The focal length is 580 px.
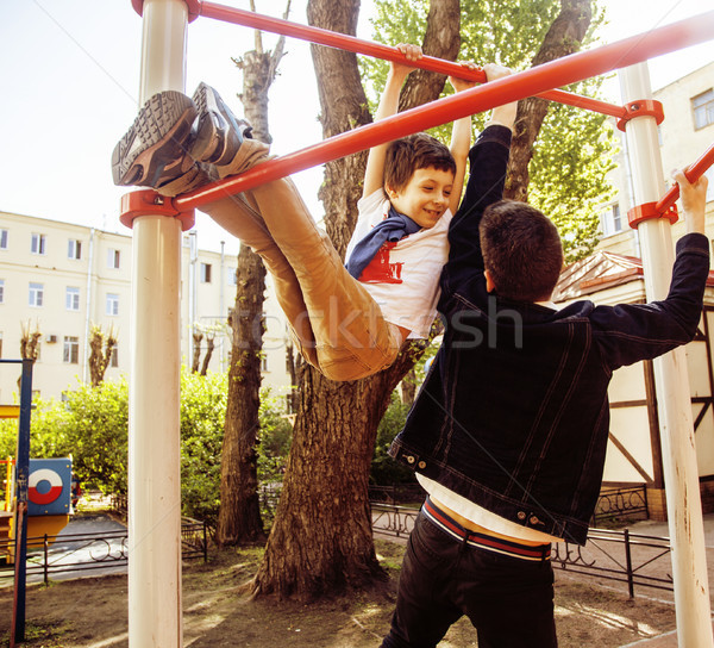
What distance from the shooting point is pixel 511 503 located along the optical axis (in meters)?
1.49

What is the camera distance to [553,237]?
1562 mm

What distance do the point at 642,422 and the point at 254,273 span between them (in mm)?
7106

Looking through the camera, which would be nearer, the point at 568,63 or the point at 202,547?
the point at 568,63

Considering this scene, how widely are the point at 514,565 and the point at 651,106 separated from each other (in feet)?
7.15

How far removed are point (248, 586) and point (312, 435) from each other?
5.56 ft

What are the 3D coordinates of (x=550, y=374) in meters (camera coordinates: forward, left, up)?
(1.49, -0.49, -0.13)

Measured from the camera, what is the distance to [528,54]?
12.8 meters

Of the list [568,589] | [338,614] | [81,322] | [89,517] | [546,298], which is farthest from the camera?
[81,322]

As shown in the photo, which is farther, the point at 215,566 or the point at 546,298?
the point at 215,566

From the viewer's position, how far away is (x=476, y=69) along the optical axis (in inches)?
92.5

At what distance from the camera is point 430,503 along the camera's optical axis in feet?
5.52

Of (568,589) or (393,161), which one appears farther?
(568,589)

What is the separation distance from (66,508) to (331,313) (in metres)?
5.61

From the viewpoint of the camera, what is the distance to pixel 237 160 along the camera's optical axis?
4.68 ft

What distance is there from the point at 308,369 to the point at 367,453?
901 millimetres

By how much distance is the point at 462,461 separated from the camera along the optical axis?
1.58 meters

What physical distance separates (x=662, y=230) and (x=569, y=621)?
3542 millimetres

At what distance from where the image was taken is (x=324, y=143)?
4.76 feet

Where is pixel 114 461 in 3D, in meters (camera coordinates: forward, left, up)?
(11.45, 4.75, -2.69)

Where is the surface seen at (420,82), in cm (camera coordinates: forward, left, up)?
(511, -56, 211)

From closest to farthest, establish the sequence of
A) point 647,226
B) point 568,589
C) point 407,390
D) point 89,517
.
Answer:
point 647,226, point 568,589, point 89,517, point 407,390

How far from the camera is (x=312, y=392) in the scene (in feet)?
16.5
